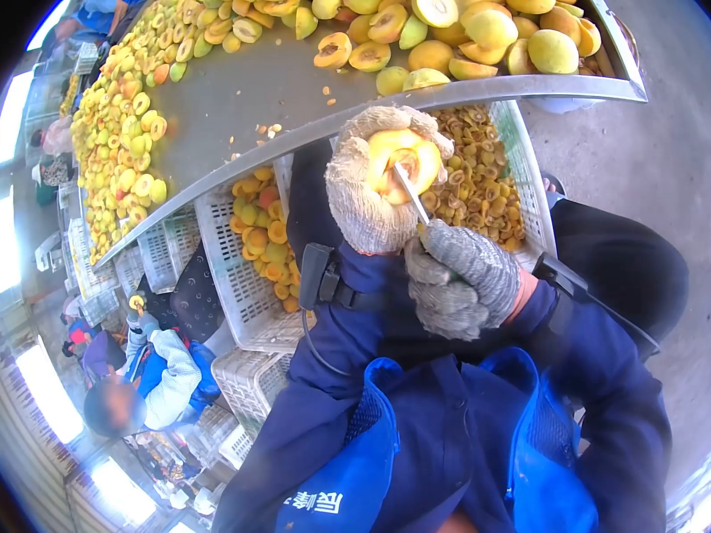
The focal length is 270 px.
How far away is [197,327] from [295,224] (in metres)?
0.691

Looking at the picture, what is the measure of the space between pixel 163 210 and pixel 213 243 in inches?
10.17

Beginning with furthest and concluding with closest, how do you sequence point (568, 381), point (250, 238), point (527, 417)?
point (250, 238), point (568, 381), point (527, 417)

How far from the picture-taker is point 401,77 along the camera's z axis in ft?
0.943

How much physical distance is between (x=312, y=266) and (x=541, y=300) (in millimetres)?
240

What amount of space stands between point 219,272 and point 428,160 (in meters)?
0.755

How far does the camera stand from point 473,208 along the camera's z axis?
60.0cm

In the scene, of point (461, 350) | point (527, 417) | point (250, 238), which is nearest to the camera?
point (527, 417)

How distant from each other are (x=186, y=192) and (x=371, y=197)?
0.449m

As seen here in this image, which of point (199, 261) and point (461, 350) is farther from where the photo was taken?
point (199, 261)

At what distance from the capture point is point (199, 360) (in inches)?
35.97

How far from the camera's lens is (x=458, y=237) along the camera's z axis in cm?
20.7

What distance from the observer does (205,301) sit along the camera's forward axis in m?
0.911

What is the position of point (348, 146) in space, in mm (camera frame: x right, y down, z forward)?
(-6, -93, 197)

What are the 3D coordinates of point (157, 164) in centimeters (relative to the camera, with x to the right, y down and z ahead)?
(-58.2, -29.7, 59.9)

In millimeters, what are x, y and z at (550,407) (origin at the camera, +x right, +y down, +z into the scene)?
(192, 141, 194)

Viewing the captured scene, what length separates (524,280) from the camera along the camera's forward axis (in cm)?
22.6

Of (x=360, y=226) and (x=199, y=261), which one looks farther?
(x=199, y=261)

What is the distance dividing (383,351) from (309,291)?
0.469 feet

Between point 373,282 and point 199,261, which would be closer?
point 373,282

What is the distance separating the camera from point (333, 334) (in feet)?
0.995

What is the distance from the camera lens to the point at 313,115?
0.371m

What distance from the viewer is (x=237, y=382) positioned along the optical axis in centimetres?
80.2
